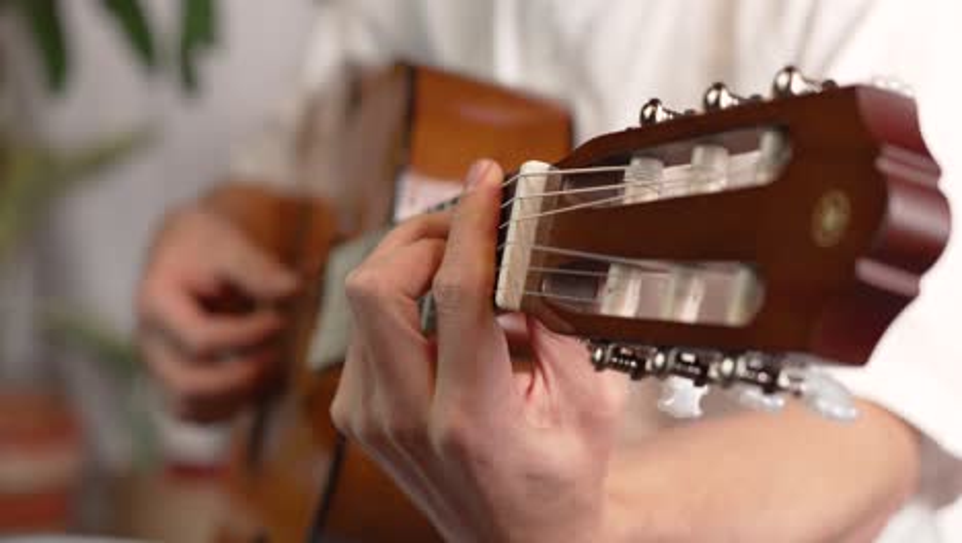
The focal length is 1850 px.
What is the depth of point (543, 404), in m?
0.775
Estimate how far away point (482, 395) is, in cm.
74.2
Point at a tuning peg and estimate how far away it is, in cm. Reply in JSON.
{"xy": [821, 393], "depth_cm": 60.9}
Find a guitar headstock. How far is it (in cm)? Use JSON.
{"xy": [730, 237], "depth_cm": 62.1}
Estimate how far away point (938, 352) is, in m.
0.823
